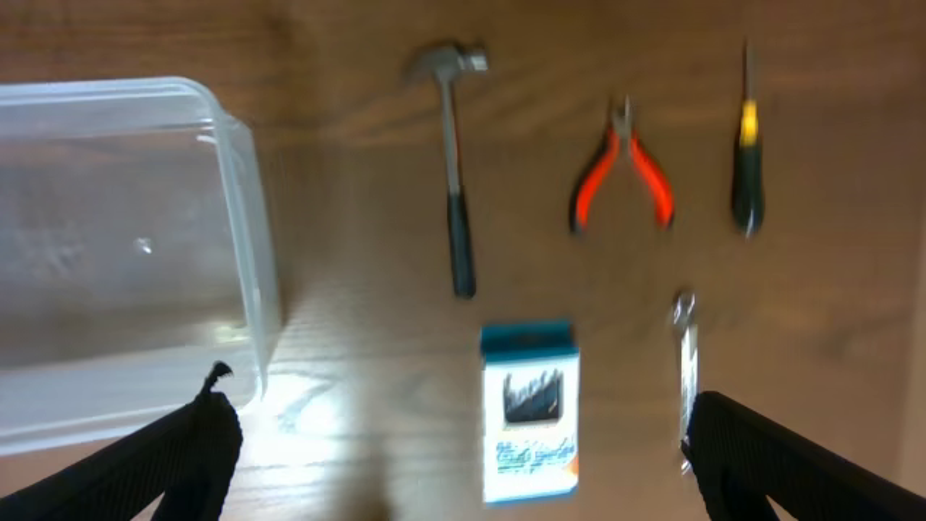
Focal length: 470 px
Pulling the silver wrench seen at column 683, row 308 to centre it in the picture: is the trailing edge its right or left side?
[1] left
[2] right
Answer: 2
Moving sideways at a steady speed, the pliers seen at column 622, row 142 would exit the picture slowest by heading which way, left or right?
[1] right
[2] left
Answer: 2
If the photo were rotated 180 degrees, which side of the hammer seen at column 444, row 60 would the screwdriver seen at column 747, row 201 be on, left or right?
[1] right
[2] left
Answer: 2
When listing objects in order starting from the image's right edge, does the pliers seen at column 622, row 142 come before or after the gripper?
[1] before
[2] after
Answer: 1
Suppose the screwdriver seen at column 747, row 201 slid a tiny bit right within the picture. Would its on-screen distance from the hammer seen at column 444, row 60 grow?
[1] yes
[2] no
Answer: 1
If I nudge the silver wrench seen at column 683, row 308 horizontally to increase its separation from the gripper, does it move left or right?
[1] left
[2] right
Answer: 2
